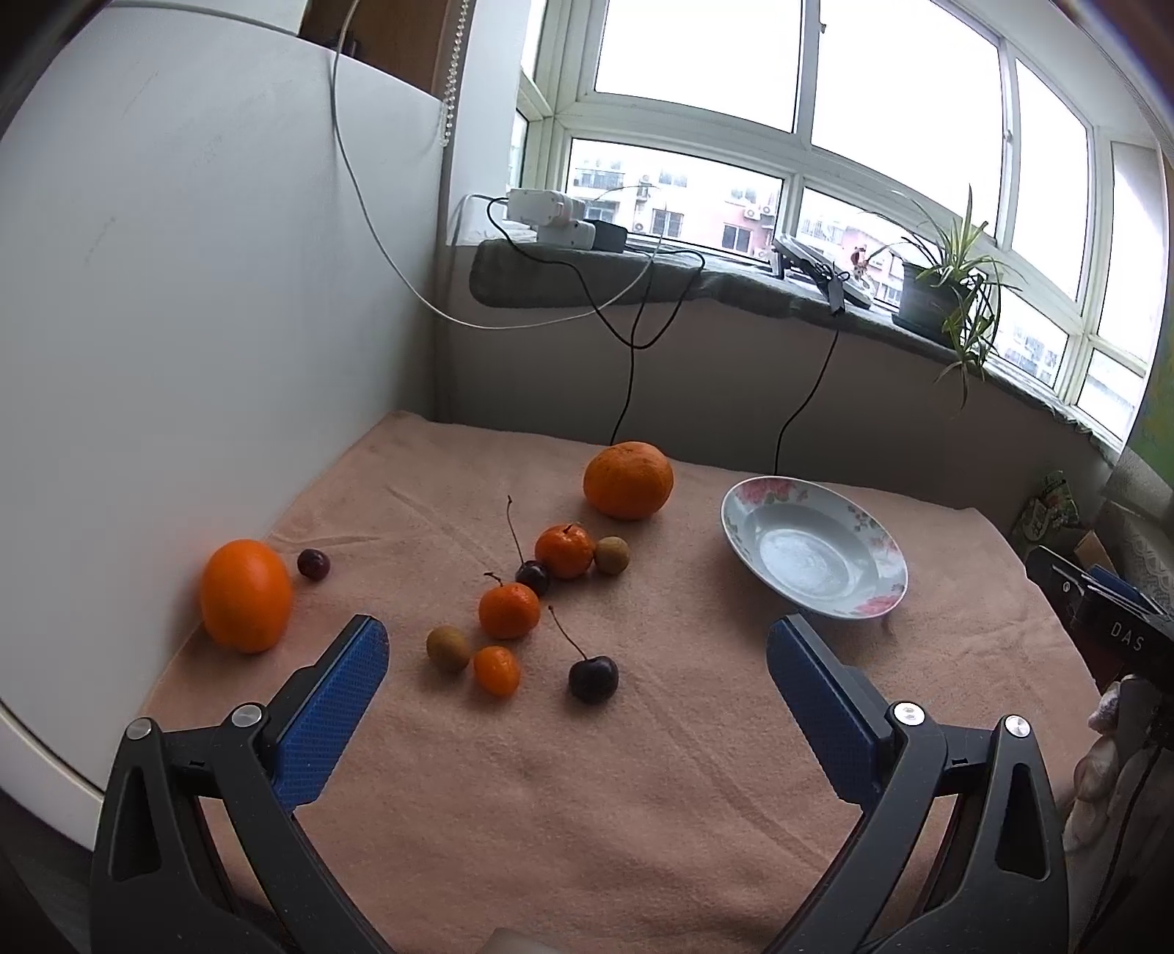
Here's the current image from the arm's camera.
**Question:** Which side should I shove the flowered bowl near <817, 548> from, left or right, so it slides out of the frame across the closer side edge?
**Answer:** left

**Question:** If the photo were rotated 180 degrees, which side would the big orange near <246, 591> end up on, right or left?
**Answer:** right

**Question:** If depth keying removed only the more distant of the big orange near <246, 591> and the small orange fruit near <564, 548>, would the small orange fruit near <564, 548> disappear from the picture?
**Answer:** yes

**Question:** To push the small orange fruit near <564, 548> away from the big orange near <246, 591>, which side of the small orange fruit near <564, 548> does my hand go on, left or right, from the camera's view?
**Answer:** left

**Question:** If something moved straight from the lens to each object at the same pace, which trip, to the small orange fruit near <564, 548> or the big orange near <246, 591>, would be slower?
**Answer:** the small orange fruit

